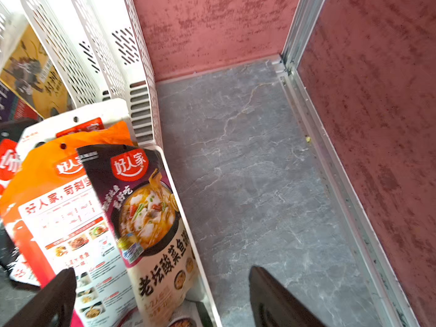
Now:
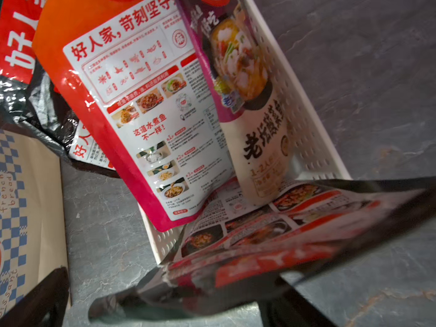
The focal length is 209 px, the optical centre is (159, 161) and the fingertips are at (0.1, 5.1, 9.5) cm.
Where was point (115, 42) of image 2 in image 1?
[58, 202]
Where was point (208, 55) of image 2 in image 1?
[114, 223]
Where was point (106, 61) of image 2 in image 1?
[49, 215]
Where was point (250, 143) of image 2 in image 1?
[143, 284]
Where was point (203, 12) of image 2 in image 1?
[119, 188]
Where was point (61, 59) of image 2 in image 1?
[16, 214]
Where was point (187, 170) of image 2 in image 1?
[104, 295]
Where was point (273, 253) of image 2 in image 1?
out of view
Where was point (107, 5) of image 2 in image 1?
[56, 179]
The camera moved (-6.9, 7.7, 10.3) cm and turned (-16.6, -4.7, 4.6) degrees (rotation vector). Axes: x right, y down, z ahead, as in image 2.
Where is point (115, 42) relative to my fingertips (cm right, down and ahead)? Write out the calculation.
Match in image 1: (58, 202)
Lens distortion: small, but non-square pixels can throw off triangulation
Depth by eye ≈ 17.5 cm
Right of the camera ≈ -3.7 cm
Down from the camera ≈ -9.3 cm
Offset = (right, down, depth) − fingertips = (-3.7, -9.3, 17.5) − (0.1, 5.1, 9.5) = (-3.8, -14.4, 8.0) cm
Would the fingertips close on that exact spot? no
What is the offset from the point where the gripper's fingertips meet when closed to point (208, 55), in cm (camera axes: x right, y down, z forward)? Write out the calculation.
Match in image 1: (114, 223)
Lens distortion: small, but non-square pixels can throw off triangulation
Depth by eye ≈ 16.4 cm
Right of the camera ≈ 3.9 cm
Down from the camera ≈ -7.8 cm
Offset = (right, down, depth) − fingertips = (3.9, -7.8, 16.4) − (0.1, 5.1, 9.5) = (3.8, -12.9, 6.9) cm
Would the fingertips close on that exact spot? no
